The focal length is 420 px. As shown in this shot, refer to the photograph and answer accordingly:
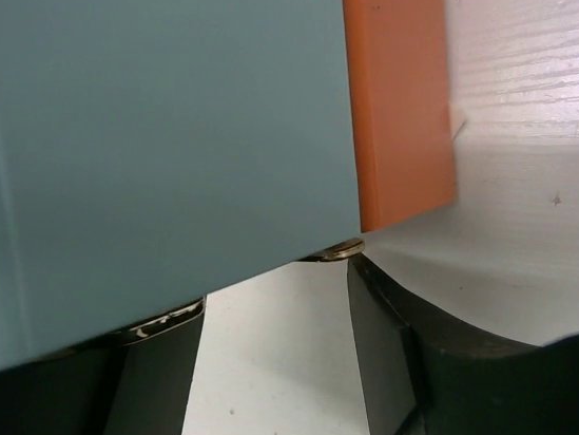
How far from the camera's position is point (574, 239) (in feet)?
0.433

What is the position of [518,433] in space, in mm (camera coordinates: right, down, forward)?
(25, 23, 45)

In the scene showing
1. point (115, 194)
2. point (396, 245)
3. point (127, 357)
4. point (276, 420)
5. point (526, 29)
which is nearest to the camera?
point (115, 194)

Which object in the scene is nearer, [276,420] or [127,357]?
[127,357]

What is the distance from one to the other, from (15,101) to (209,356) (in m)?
0.228

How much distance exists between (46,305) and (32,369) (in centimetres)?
1.2

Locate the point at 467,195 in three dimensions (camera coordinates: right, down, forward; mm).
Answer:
(64, -8, 150)

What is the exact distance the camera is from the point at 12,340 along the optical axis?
0.043 meters

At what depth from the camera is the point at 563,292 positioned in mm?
136

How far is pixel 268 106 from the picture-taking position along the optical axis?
2.74 inches

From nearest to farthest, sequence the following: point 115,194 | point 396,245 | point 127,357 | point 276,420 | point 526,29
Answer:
point 115,194 < point 127,357 < point 526,29 < point 396,245 < point 276,420

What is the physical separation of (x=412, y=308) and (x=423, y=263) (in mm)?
74

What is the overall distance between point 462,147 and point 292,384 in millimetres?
142

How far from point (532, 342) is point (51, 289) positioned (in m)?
0.154

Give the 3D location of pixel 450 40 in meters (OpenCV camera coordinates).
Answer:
(0.057, -0.063, 0.145)

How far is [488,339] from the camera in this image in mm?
74

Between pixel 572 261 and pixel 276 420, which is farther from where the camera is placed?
pixel 276 420

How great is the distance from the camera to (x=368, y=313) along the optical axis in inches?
4.43

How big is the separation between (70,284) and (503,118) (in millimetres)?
140

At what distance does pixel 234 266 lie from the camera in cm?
6.3

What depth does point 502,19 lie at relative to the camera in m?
0.135

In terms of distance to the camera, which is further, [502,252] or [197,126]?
[502,252]

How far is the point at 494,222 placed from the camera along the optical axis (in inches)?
5.73
